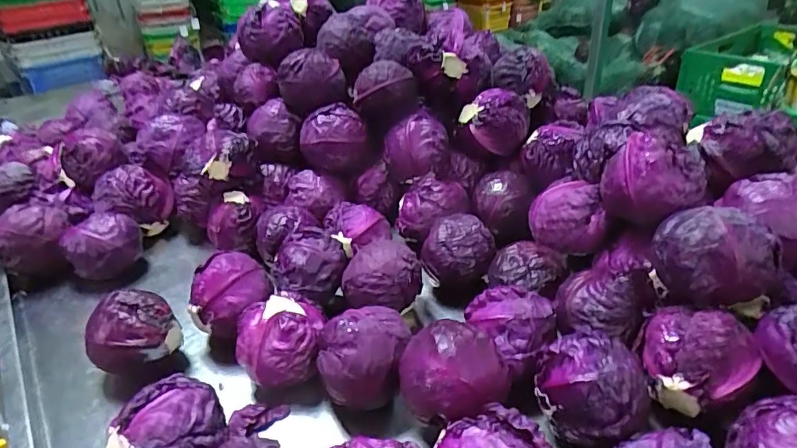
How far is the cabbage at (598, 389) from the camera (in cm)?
47.5
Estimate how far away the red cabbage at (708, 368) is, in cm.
49.2
